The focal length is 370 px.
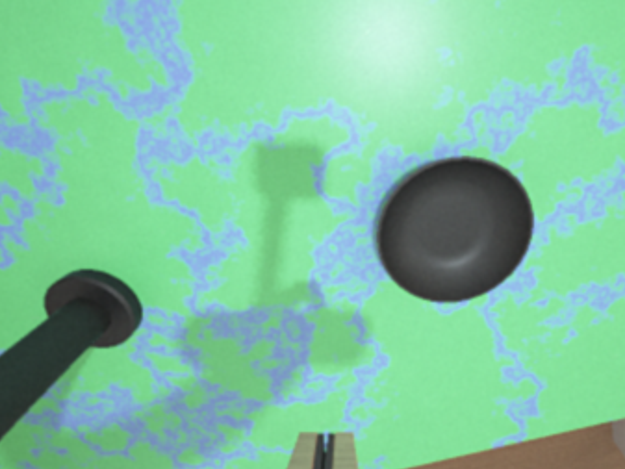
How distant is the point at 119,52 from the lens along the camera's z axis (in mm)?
342

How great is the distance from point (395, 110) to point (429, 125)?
0.033 metres

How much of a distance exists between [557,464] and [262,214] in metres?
2.236

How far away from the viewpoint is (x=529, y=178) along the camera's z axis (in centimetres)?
33.5

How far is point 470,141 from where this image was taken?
33.0 centimetres

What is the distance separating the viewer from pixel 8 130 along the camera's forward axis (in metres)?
0.377

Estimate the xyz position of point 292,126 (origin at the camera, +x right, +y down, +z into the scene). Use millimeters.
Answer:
(-15, -94, 346)

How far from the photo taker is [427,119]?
328 millimetres

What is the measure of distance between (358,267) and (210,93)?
0.684 feet

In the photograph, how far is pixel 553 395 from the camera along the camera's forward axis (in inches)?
16.72

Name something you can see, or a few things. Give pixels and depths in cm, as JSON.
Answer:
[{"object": "bowl", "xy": [455, 228], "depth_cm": 35.7}]

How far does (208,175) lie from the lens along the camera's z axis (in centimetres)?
37.1

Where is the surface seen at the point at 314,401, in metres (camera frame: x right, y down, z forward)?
(0.004, 0.213, 0.464)

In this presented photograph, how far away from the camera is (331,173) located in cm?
35.6
